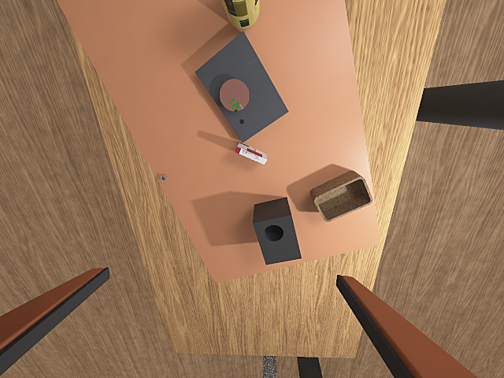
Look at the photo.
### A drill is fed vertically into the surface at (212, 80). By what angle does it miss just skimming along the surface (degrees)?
90 deg.

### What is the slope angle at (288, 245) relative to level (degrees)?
0 deg.

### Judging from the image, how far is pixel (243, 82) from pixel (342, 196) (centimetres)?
30.1 cm.

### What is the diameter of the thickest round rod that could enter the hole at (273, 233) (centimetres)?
3.7 cm.

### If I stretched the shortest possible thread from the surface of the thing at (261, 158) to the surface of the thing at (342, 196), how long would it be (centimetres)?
12.2 cm.

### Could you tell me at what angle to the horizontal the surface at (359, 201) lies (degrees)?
89 deg.

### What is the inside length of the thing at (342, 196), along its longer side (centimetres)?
9.3 cm.

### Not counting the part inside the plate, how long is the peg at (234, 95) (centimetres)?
1.2 cm.

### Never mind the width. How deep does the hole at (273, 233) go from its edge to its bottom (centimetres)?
2.9 cm.

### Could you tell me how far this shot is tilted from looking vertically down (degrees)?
23 deg.

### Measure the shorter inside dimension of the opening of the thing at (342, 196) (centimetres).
5.7 cm.

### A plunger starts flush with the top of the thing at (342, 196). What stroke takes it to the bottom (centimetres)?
3.7 cm.

